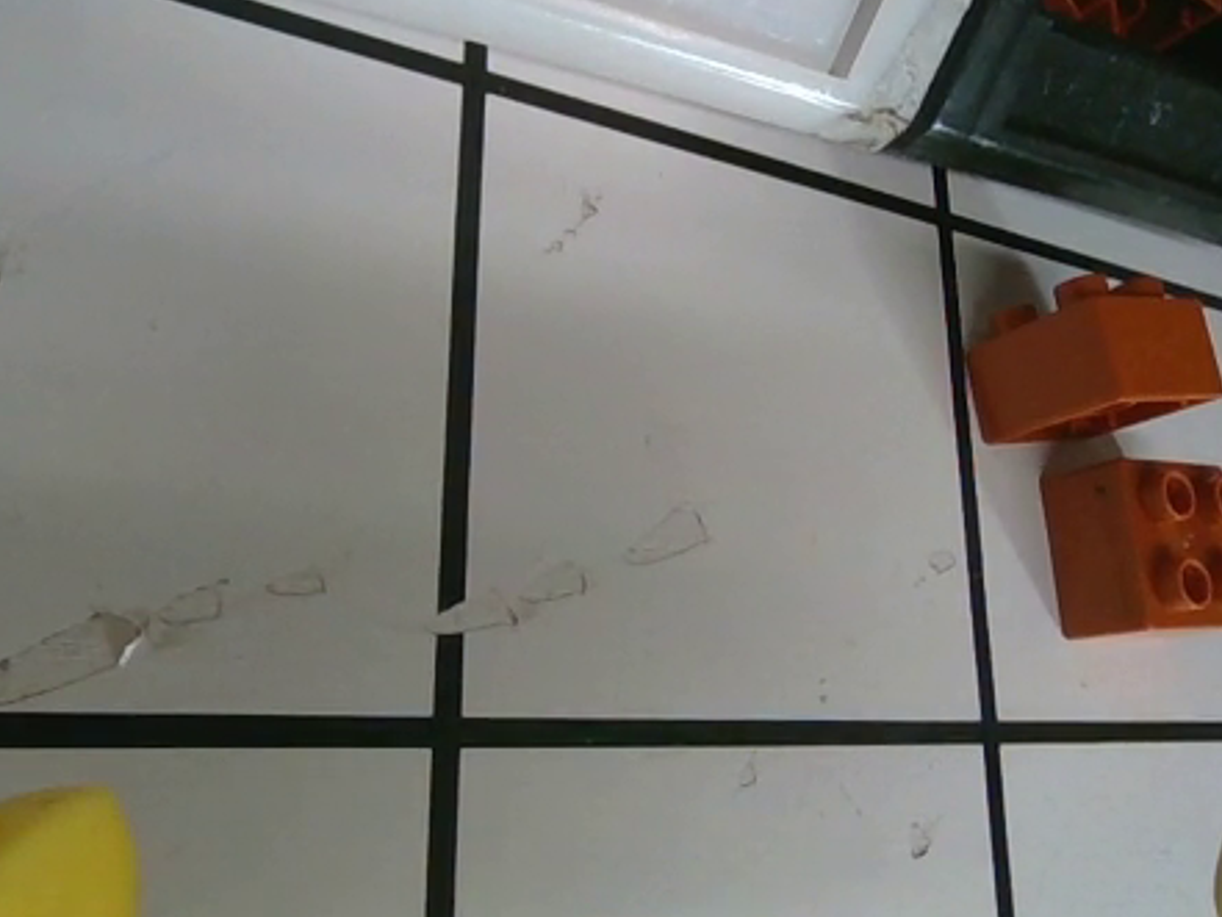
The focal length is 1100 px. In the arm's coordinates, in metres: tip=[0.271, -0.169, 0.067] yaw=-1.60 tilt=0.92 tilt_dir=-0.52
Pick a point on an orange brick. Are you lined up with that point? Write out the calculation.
Orange brick: at (1145, 547)
Spot straight below the gripper: (433, 827)
Gap right in the picture ≈ 0.124 m
Gap up in the picture ≈ 0.047 m
Picture right, in the arm's axes = (cos(yaw), sin(yaw)) = (cos(-1.60), sin(-1.60)) = (-0.029, -1.000)
Picture up, in the arm's axes = (-sin(yaw), cos(yaw)) = (1.000, -0.029)
Move = gap right * picture right + gap up * picture up = 0.124 * (-0.029, -1.000) + 0.047 * (1.000, -0.029) = (0.043, -0.125) m
Target = tip + move = (0.271, -0.169) + (0.043, -0.125) = (0.314, -0.294) m
Distance to move = sqrt(0.043^2 + (-0.125)^2) = 0.132 m
Lined up (within 0.02 m)? 0.132 >= 0.02, so no
